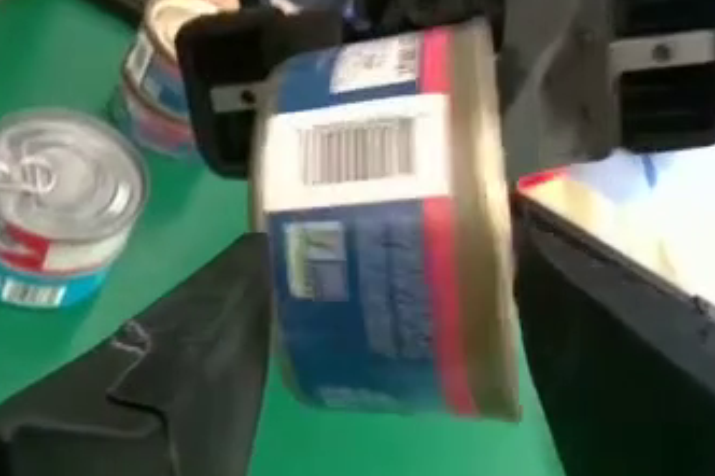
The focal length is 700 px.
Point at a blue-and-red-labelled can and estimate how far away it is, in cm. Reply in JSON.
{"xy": [377, 173], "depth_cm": 11.9}
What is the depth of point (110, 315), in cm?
37.7
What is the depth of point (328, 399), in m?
0.13
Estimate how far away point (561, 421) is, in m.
0.09
